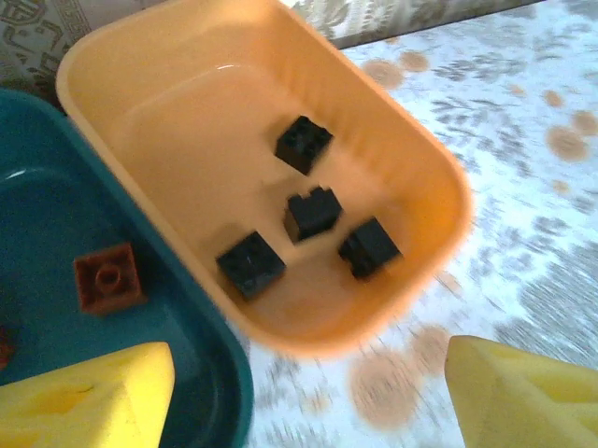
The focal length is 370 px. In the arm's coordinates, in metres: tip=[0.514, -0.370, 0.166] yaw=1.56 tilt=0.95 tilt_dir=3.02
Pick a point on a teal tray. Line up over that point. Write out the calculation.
Teal tray: pixel (47, 234)
Where the gripper would land: (272, 390)
Error right in the picture ≈ -0.149 m
Error up in the picture ≈ 0.090 m
Picture right, in the arm's axes = (cos(yaw), sin(yaw)) = (cos(1.56), sin(1.56)) = (0.011, 1.000)
Picture up, in the arm's axes = (-sin(yaw), cos(yaw)) = (-1.000, 0.011)
Move = error right · picture right + error up · picture up = -0.149 · (0.011, 1.000) + 0.090 · (-1.000, 0.011) = (-0.092, -0.148) m
New position = tip + move = (0.514, -0.370) + (-0.092, -0.148) = (0.422, -0.518) m
Distance to move = √((-0.092)² + (-0.148)²) = 0.174 m
Already lined up (within 0.02 m)? 0.174 ≥ 0.02, so no
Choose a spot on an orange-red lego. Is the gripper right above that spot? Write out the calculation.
Orange-red lego: pixel (108, 276)
Where the gripper would land: (272, 390)
Error right in the picture ≈ -0.098 m
Error up in the picture ≈ 0.058 m
Picture right, in the arm's axes = (cos(yaw), sin(yaw)) = (cos(1.56), sin(1.56)) = (0.011, 1.000)
Picture up, in the arm's axes = (-sin(yaw), cos(yaw)) = (-1.000, 0.011)
Move = error right · picture right + error up · picture up = -0.098 · (0.011, 1.000) + 0.058 · (-1.000, 0.011) = (-0.059, -0.097) m
New position = tip + move = (0.514, -0.370) + (-0.059, -0.097) = (0.455, -0.467) m
Distance to move = √((-0.059)² + (-0.097)²) = 0.114 m
Lined up (within 0.02 m)? 0.114 ≥ 0.02, so no
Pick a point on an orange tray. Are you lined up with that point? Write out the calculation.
Orange tray: pixel (94, 48)
Where the gripper would land: (272, 390)
Error right in the picture ≈ -0.122 m
Error up in the picture ≈ 0.188 m
Picture right, in the arm's axes = (cos(yaw), sin(yaw)) = (cos(1.56), sin(1.56)) = (0.011, 1.000)
Picture up, in the arm's axes = (-sin(yaw), cos(yaw)) = (-1.000, 0.011)
Move = error right · picture right + error up · picture up = -0.122 · (0.011, 1.000) + 0.188 · (-1.000, 0.011) = (-0.189, -0.120) m
New position = tip + move = (0.514, -0.370) + (-0.189, -0.120) = (0.325, -0.490) m
Distance to move = √((-0.189)² + (-0.120)²) = 0.224 m
Lined up (within 0.02 m)? 0.224 ≥ 0.02, so no
